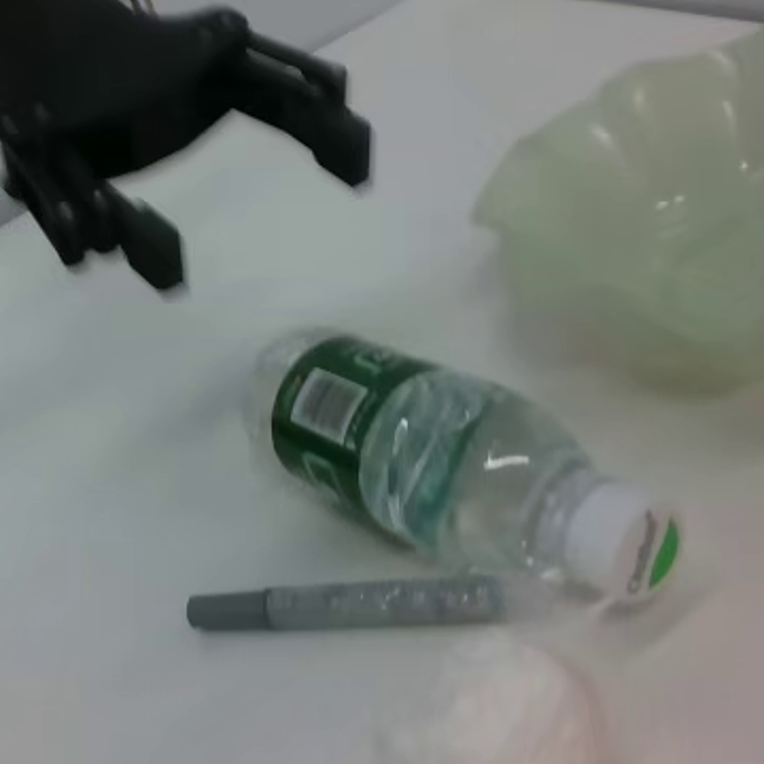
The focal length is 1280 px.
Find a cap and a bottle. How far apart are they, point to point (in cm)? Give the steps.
Cap: pixel (618, 531), depth ~ 36.5 cm
Bottle: pixel (429, 450), depth ~ 41.5 cm
Gap in the image plane ~ 4.8 cm
Depth gap = 41.5 - 36.5 = 5.0 cm
Straight-line distance = sqrt(gap in the image plane**2 + depth gap**2) = sqrt(4.8**2 + 5.0**2) = 6.9 cm
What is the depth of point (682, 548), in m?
0.408
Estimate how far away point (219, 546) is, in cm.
50.3
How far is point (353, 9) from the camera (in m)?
0.957
